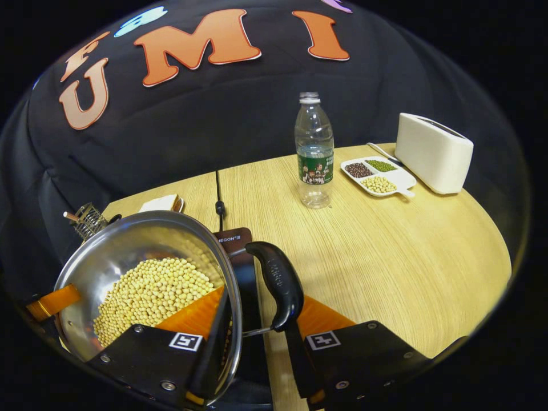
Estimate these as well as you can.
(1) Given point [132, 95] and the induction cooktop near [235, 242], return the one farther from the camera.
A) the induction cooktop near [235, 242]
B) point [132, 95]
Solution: B
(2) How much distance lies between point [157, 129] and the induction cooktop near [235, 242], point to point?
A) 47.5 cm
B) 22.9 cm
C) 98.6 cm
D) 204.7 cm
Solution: A
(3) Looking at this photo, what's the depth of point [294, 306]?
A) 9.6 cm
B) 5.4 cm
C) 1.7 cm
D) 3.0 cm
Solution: A
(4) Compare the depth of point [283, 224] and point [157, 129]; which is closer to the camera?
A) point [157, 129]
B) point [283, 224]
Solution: B
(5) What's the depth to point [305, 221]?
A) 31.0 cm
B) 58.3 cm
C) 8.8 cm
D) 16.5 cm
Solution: A
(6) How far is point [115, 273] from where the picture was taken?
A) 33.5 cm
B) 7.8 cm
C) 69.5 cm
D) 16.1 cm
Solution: D
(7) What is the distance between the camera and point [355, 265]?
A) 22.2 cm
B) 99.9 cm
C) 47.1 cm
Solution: A
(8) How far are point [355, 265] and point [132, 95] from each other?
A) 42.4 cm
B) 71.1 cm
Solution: B
